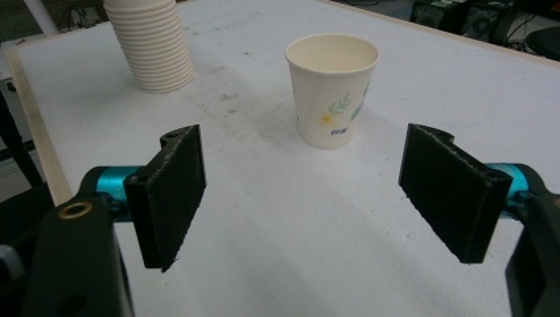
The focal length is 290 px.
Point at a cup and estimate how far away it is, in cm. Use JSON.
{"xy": [333, 60], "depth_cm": 25.5}
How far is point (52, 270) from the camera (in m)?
0.050
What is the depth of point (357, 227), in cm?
20.1
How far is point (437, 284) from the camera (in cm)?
17.1
